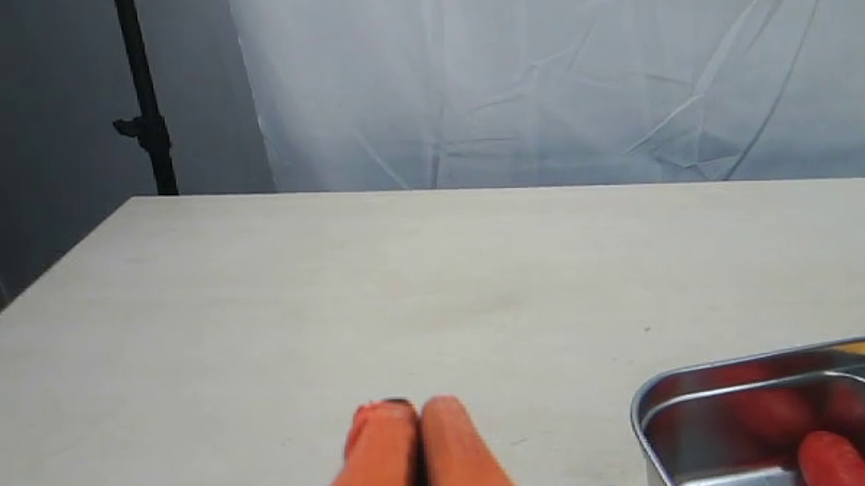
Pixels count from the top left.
* **forward gap from the gripper tips along the gripper's pointing direction to the sausage near (x=838, y=476):** 17.1 cm
* **jaw alignment to the sausage near (x=838, y=476):** Right 19.2 cm / down 13.3 cm
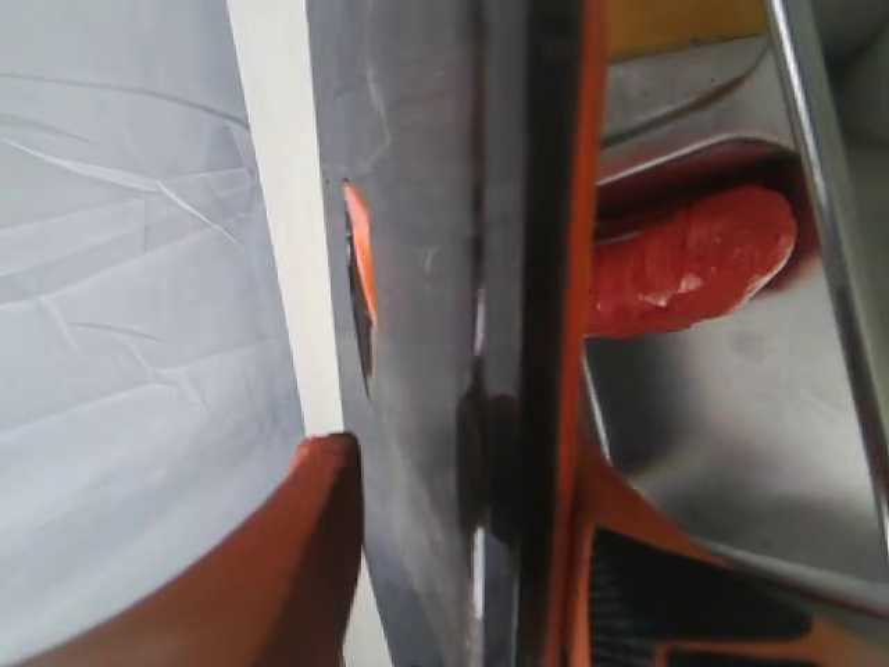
* **forward gap from the gripper tips along the gripper's pointing direction to the sausage near (x=692, y=267):** 5.6 cm
* **jaw alignment to the sausage near (x=692, y=267):** Right 5.8 cm / up 2.2 cm
